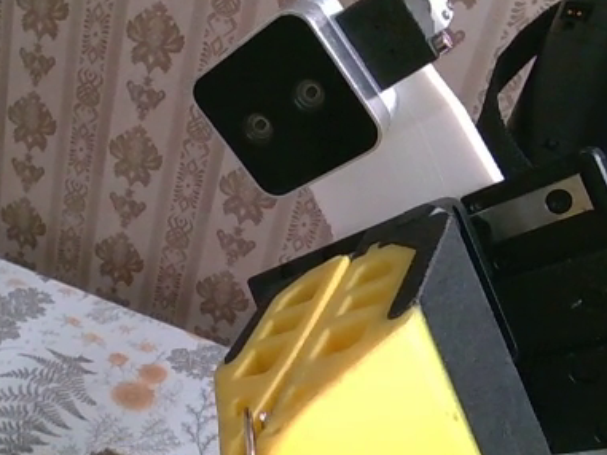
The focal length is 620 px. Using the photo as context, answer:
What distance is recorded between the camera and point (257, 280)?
193 millimetres

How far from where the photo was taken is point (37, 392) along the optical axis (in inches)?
21.03

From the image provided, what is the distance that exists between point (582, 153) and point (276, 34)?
7.7 centimetres

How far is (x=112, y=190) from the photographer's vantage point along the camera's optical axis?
2.407 ft

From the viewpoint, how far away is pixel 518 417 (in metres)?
0.127

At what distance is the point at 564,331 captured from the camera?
0.496 feet

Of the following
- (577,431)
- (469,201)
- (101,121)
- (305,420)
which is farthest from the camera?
(101,121)

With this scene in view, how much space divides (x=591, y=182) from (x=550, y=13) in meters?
0.098

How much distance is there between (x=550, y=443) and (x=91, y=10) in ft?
2.172

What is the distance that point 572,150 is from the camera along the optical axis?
0.691 ft

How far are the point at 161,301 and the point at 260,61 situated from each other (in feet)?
2.114

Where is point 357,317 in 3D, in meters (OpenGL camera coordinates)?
(0.010, -0.017, -0.120)

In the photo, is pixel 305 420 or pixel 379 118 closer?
pixel 305 420

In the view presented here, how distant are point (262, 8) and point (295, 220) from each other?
22.2cm

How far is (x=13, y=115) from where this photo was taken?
73.3cm

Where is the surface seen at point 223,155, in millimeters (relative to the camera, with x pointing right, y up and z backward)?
(-89, 80, -687)

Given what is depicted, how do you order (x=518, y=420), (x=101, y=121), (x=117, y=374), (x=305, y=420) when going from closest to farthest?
(x=305, y=420) < (x=518, y=420) < (x=117, y=374) < (x=101, y=121)

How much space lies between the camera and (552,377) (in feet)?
0.494

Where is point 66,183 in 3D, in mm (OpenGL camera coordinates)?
(-293, 54, -746)

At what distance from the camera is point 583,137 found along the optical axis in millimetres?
209

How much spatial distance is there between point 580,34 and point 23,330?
1.891ft

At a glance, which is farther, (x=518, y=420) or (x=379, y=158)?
(x=379, y=158)
